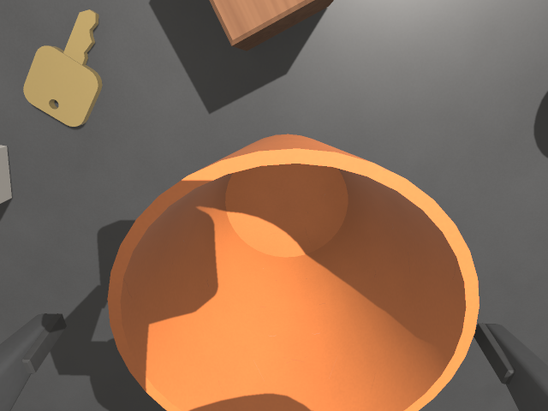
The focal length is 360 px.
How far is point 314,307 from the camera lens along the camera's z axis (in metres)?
0.142

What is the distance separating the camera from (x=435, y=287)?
0.095m

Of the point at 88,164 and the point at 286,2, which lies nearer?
the point at 286,2

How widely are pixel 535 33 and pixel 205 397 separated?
0.176 metres

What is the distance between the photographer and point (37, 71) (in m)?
0.143

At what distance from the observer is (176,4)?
136 millimetres

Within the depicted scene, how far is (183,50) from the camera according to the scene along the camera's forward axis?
0.466 ft

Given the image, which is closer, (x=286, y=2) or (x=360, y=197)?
(x=286, y=2)

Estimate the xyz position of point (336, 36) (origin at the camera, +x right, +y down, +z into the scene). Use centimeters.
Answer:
(2.4, -6.6, 13.9)

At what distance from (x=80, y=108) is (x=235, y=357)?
0.117 m

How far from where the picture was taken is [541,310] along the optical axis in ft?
0.610

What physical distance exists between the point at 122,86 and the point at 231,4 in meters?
0.075

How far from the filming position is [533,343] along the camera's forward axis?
194mm

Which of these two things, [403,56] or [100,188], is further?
[100,188]

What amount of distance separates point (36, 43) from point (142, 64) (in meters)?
0.042

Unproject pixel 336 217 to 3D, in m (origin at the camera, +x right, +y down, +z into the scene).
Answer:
(0.029, 0.006, 0.164)

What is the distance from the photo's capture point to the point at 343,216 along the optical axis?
0.163m
